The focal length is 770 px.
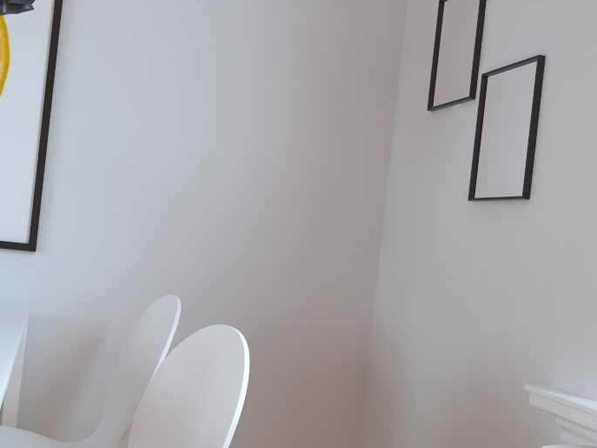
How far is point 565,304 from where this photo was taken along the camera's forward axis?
1.56 m

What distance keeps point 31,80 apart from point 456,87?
1.17 meters

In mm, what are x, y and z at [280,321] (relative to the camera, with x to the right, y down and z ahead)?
(-57, 303, 2388)

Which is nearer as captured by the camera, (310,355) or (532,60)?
(532,60)

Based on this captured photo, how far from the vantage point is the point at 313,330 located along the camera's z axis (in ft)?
7.94

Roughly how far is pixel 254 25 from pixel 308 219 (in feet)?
2.01

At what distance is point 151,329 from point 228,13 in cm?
98

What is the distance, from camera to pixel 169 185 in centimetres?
228

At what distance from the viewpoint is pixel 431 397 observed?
2047 mm

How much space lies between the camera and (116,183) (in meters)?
2.24

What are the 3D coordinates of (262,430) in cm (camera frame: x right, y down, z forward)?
(-11, 64, 237)

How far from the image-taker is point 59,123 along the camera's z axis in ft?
7.19

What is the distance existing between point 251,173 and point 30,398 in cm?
91

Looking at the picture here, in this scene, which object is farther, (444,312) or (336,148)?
(336,148)

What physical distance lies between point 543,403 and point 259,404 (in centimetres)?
108

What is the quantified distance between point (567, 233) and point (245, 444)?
1245mm

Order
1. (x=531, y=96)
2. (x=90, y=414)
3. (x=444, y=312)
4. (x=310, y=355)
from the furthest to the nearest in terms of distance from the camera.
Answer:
(x=310, y=355), (x=90, y=414), (x=444, y=312), (x=531, y=96)

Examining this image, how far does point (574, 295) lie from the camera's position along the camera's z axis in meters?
1.54

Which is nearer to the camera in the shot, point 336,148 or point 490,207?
point 490,207

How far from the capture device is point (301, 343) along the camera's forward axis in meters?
2.41

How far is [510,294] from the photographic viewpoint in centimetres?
175

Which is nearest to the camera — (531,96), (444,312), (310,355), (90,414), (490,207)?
(531,96)

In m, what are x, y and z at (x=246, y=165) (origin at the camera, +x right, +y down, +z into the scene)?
(-0.16, -0.18, 2.35)
